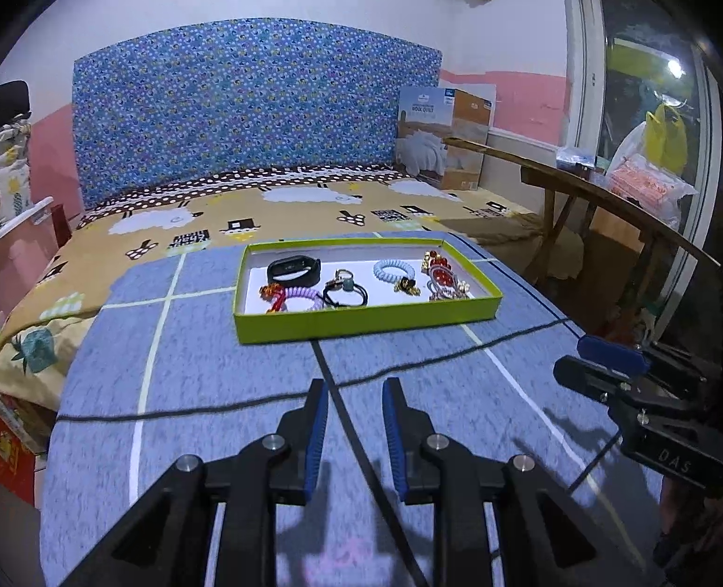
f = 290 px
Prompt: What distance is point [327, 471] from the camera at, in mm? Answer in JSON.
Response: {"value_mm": 151}

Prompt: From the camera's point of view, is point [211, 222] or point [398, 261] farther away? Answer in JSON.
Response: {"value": "point [211, 222]"}

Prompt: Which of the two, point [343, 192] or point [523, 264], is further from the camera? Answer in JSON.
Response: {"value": "point [343, 192]"}

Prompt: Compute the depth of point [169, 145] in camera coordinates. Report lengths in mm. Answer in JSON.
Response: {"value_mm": 950}

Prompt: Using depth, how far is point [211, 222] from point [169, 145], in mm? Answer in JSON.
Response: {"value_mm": 713}

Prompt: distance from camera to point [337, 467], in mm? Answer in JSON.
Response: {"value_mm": 154}

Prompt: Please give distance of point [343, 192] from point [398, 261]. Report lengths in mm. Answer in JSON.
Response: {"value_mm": 739}

